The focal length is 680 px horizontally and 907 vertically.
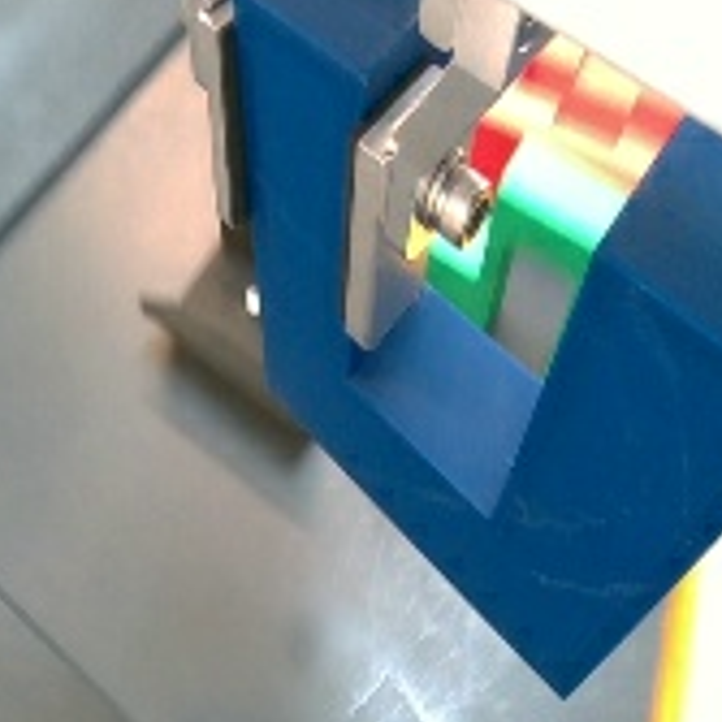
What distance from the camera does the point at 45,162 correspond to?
0.49 meters

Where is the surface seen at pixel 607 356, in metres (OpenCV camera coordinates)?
(0.037, 0.000, 0.107)

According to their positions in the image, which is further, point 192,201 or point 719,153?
point 192,201

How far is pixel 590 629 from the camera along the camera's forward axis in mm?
150

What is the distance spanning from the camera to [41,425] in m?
0.40

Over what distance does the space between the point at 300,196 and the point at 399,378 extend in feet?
0.15

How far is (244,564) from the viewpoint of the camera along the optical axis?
37.3 cm

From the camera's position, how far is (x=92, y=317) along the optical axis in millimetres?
443

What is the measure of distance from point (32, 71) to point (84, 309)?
0.16 m

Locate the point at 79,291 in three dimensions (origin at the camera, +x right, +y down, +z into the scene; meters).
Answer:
(-0.196, -0.037, 0.452)

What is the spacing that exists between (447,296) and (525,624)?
0.920 ft

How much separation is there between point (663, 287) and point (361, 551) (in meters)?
0.30

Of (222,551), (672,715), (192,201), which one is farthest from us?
(192,201)

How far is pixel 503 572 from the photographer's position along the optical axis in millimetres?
161

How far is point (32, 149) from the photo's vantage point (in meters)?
0.49

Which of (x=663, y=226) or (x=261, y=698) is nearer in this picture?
(x=663, y=226)

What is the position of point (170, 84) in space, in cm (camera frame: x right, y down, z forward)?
(-15.8, -17.3, 55.0)

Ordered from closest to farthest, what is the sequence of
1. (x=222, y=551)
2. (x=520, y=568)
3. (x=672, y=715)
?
(x=520, y=568) → (x=672, y=715) → (x=222, y=551)

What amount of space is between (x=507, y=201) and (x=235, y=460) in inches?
7.45

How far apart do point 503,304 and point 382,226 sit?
1.134 feet

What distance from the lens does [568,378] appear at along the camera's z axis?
0.12 meters

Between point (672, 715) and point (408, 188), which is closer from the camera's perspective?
point (408, 188)

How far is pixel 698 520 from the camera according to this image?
0.371 feet
